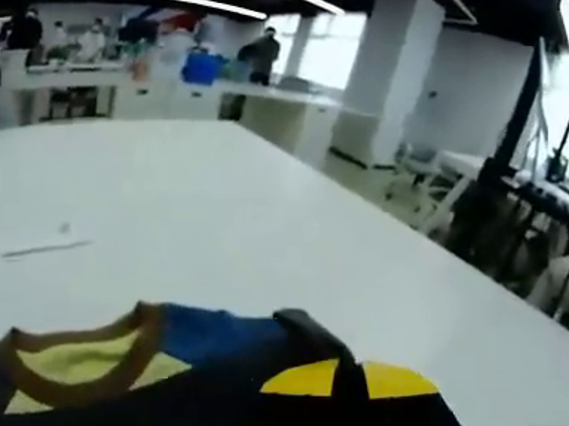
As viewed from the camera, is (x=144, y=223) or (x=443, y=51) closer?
(x=144, y=223)

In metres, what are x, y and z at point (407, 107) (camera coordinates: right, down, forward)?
(1.586, -1.433, 3.807)

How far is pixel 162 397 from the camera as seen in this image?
15.9 cm

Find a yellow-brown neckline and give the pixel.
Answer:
[83,370]

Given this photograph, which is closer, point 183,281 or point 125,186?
point 183,281

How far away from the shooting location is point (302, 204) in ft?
1.588

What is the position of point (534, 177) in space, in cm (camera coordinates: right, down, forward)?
(37.8, -6.2, 37.2)

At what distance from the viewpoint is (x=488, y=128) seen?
3.510 meters

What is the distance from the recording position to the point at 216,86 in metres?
2.285

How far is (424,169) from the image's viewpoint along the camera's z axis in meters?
2.762

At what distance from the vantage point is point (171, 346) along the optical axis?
0.644 ft

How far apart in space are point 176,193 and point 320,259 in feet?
0.739

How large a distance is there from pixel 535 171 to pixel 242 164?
20.53 inches

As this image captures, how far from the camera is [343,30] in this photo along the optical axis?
4.645 m

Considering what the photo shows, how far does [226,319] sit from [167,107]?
6.938ft

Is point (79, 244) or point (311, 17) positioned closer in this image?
point (79, 244)

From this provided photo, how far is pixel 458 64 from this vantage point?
3740mm

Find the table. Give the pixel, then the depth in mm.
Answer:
(184, 192), 442 mm

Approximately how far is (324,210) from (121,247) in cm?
30.2
